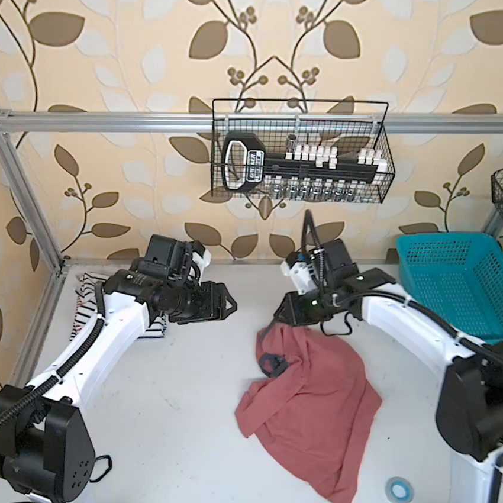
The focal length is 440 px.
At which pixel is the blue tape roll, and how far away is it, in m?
(399, 489), 0.843 m
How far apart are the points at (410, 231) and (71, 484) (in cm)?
103.3
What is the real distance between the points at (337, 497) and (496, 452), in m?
0.350
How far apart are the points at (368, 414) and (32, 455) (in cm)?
67.9
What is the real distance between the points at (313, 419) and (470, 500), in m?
0.359
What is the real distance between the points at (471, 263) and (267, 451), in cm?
76.5
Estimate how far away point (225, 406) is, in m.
0.947
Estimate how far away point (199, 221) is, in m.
1.154
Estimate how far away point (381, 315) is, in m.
0.644
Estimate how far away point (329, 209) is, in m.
1.136
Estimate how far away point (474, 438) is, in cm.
52.9
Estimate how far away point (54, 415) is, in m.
0.450
